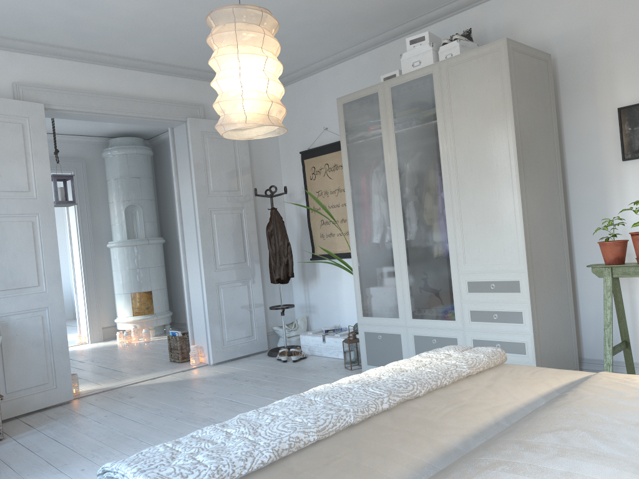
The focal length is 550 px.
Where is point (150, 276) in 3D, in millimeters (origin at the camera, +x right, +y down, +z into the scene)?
(-2282, 365, 7479)

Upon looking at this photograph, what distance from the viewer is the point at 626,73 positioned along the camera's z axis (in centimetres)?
352

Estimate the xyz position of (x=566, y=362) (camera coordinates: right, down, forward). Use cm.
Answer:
(162, 74, 363)

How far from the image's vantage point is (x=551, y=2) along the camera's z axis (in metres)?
3.82

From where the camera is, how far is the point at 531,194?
342cm

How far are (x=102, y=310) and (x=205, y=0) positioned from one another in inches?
200

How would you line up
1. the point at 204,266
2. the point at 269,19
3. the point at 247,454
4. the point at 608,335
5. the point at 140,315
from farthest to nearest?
the point at 140,315 → the point at 204,266 → the point at 608,335 → the point at 269,19 → the point at 247,454

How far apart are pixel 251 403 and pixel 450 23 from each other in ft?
10.8

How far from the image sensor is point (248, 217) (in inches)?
220

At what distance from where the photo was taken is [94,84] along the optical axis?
467 centimetres

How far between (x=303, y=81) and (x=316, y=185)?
109 cm

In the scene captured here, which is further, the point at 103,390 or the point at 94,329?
the point at 94,329

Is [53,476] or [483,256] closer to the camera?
[53,476]

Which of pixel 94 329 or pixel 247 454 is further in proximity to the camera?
pixel 94 329

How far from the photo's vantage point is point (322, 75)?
215 inches

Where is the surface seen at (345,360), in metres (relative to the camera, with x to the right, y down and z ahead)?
(0.22, 0.93, 4.61)

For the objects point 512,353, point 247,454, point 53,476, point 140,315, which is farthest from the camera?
point 140,315

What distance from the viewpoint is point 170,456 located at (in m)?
1.30

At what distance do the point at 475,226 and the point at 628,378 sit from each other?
1.99 m

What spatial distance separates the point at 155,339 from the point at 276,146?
123 inches

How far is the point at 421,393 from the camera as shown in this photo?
169 centimetres

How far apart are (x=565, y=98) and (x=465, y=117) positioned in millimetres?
824

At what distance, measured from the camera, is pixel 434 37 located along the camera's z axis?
13.1 feet
